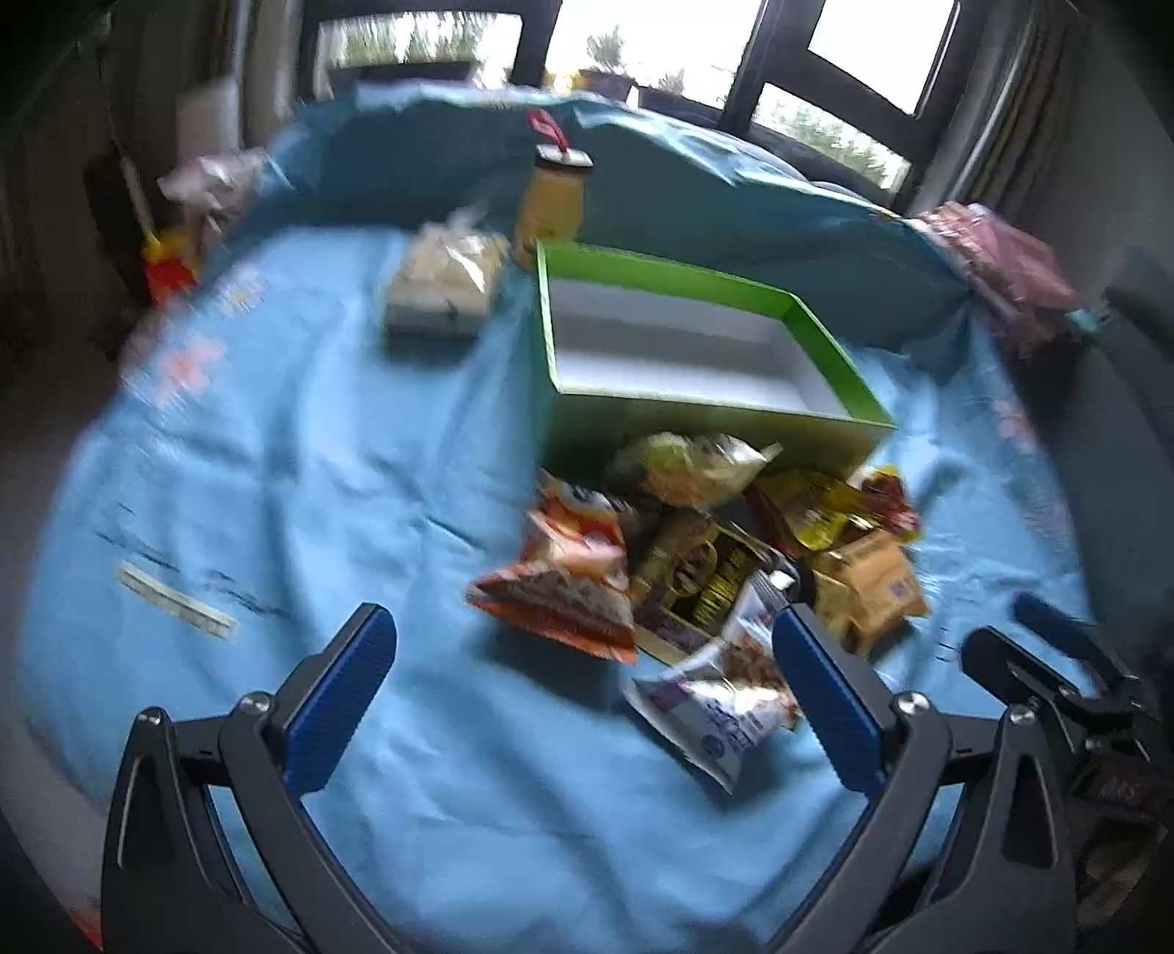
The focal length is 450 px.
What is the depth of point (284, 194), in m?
0.431
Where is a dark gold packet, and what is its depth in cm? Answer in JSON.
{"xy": [698, 565], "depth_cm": 22.9}
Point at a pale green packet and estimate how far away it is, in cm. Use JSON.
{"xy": [682, 466], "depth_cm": 23.1}
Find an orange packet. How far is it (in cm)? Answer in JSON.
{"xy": [565, 579], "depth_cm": 19.5}
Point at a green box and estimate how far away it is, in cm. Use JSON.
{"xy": [829, 352], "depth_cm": 36.6}
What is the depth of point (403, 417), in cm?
28.4
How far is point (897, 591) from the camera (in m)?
0.242
